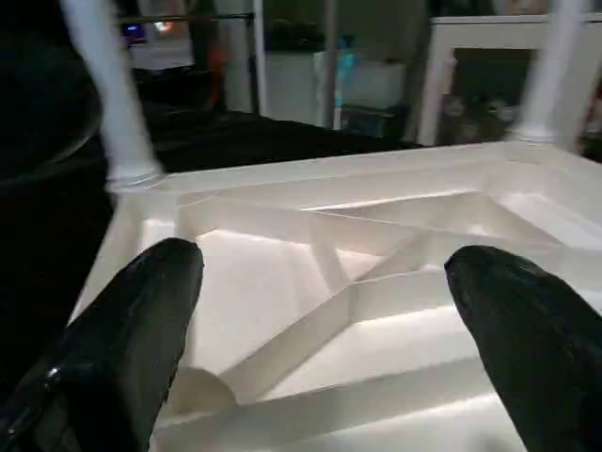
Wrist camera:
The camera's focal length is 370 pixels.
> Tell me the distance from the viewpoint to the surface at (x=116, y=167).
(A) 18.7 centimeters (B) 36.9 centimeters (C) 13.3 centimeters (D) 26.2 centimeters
B
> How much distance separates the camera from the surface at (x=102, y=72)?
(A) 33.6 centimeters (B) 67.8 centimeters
A
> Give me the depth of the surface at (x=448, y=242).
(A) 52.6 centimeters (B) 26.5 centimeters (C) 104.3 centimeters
B
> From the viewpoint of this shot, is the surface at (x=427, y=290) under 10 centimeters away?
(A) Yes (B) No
B
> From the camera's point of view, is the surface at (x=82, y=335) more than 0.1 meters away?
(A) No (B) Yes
A
